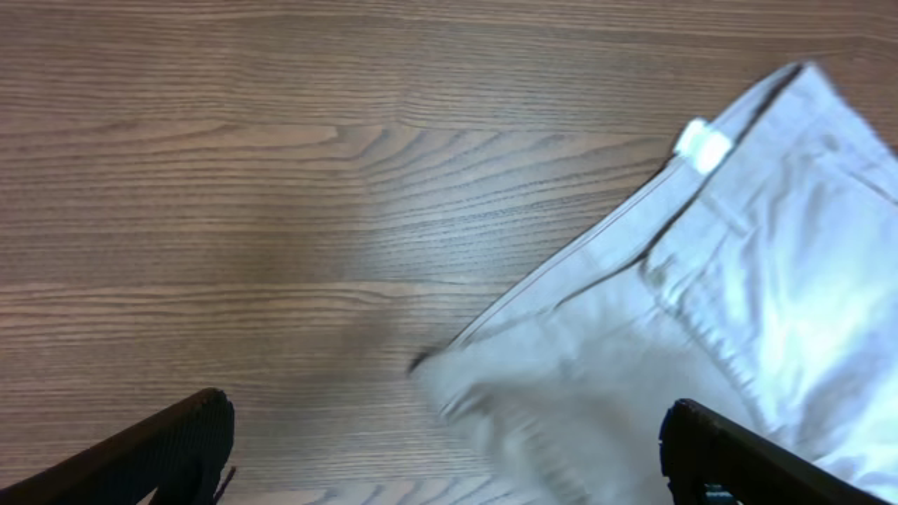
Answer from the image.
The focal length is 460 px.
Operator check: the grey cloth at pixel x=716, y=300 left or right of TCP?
Right.
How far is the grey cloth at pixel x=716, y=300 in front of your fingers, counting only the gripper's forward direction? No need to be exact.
Around 28 cm.
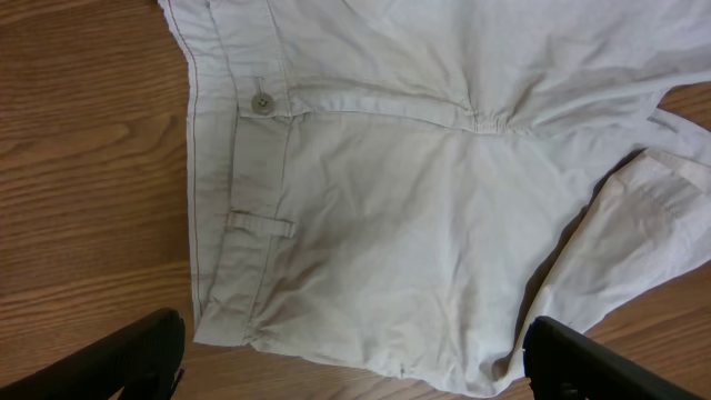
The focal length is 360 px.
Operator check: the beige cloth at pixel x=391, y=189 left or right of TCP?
Right.
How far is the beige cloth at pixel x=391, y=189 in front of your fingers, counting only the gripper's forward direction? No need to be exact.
Around 22 cm.
